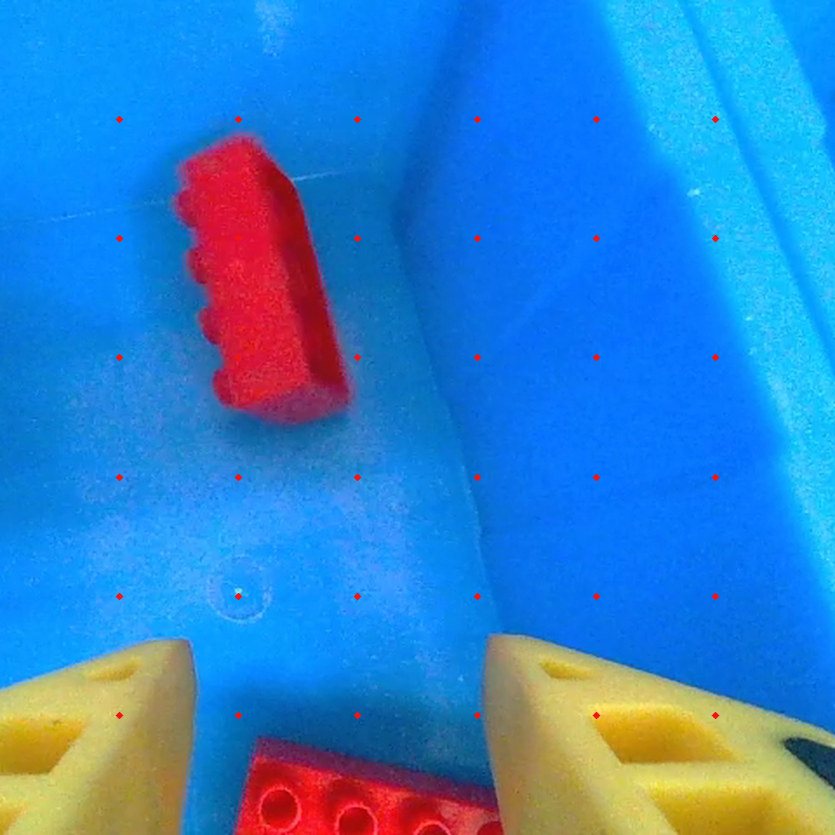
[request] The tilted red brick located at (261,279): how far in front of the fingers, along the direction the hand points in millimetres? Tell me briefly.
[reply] About 88mm, forward only.
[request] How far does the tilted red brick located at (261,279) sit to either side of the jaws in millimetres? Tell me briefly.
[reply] Around 17mm to the left.
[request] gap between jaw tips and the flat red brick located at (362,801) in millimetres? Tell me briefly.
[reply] approx 68mm
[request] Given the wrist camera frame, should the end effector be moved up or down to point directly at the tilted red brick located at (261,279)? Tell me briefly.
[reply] Up, as the camera sees it.
